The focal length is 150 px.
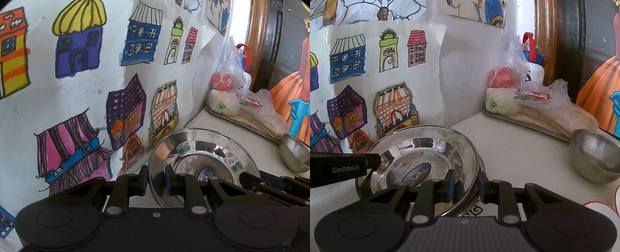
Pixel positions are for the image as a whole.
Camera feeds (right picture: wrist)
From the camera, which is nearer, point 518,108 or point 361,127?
point 361,127

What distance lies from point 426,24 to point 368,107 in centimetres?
16.4

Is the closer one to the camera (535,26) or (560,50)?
(535,26)

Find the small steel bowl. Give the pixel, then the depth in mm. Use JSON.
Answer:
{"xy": [597, 156], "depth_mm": 201}

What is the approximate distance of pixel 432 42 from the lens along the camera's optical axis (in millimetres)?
243

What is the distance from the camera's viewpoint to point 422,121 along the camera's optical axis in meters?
0.28

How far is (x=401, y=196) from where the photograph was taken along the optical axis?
0.07 metres

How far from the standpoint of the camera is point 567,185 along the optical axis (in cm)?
18.7

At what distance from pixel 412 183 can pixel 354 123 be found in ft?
0.41

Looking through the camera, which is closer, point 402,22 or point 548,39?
point 402,22

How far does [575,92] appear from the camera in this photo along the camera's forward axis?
1.871 ft

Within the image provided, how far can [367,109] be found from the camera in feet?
0.65

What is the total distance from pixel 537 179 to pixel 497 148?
0.308 feet

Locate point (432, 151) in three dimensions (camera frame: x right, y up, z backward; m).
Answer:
(-0.044, -0.033, -0.202)

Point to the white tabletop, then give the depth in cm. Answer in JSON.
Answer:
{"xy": [522, 150], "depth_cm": 26.8}

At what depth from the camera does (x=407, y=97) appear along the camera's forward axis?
248 mm

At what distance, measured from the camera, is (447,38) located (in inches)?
10.54

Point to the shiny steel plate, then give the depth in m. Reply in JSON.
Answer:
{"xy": [422, 158], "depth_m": 0.196}

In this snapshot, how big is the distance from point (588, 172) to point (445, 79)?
1.019 ft

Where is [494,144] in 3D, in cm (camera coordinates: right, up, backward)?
(5.5, -3.5, -28.4)
